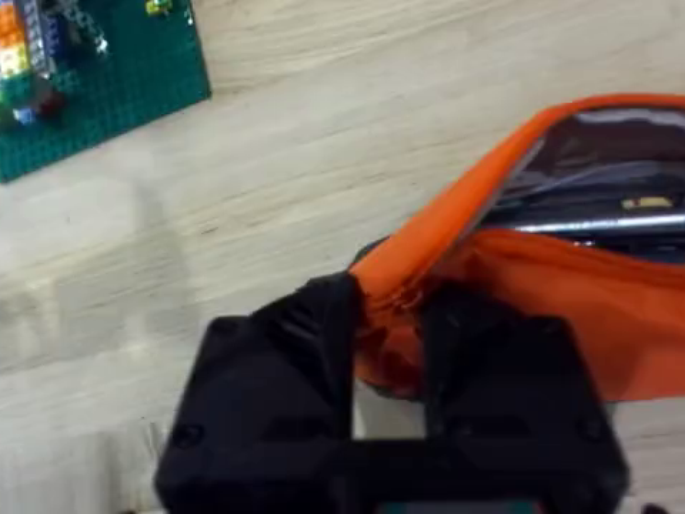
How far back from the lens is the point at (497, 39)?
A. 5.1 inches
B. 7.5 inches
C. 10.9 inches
C
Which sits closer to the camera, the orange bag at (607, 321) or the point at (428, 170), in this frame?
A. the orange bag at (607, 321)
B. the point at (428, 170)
A
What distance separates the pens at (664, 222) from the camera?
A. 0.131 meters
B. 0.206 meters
B
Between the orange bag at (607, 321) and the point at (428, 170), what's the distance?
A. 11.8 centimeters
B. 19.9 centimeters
A
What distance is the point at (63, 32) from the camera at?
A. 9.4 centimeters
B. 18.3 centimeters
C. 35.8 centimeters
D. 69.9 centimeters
C
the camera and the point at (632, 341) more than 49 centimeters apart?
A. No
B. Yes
A
